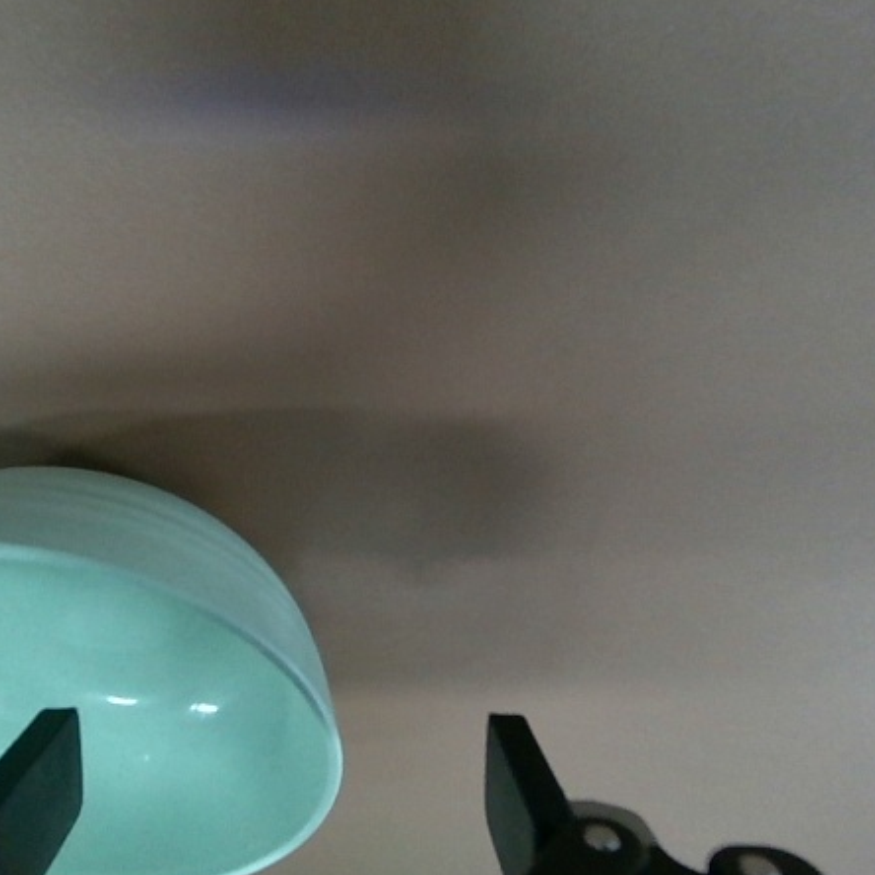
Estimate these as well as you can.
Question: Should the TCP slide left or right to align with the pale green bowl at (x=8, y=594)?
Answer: left

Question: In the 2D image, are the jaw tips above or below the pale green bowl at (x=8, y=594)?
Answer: below

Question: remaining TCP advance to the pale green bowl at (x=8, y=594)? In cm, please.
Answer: 4.6

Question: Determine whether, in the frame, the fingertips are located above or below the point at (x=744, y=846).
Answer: above

